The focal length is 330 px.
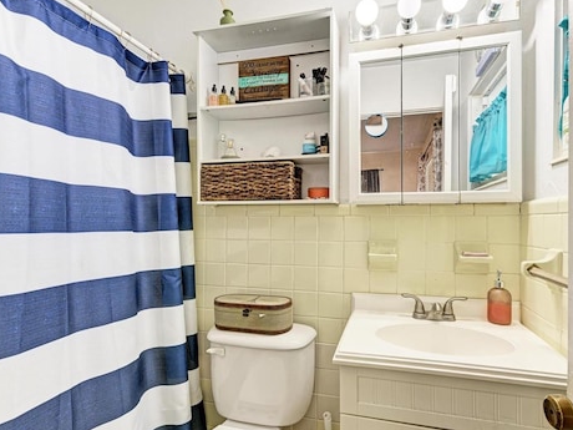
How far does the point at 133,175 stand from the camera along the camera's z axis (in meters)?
1.32

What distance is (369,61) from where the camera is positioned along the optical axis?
50.6 inches

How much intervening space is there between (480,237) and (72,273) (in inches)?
55.2

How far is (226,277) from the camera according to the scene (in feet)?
5.08

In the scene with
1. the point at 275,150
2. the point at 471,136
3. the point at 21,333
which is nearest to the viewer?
the point at 21,333

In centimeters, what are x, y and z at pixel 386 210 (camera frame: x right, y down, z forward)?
(41, -2, 133)

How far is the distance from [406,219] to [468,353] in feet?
1.69

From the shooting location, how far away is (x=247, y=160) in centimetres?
137

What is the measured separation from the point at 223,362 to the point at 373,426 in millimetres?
630

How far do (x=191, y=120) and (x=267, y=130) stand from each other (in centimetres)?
39

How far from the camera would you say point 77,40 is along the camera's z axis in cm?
112

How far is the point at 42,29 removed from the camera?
3.33 ft

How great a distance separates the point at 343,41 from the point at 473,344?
1.27m

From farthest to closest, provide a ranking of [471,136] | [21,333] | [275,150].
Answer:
[275,150] → [471,136] → [21,333]

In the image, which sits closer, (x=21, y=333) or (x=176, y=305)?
(x=21, y=333)

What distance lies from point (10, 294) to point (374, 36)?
144 centimetres

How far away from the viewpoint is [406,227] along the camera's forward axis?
4.30ft

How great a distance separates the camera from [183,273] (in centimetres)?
151

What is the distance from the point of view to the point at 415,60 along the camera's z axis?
125cm

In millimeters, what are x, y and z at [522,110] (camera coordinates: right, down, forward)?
(849, -376, 1157)

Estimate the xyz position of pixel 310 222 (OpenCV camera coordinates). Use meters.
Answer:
(0.11, 0.03, 1.43)

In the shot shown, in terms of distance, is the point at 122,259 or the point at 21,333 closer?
the point at 21,333
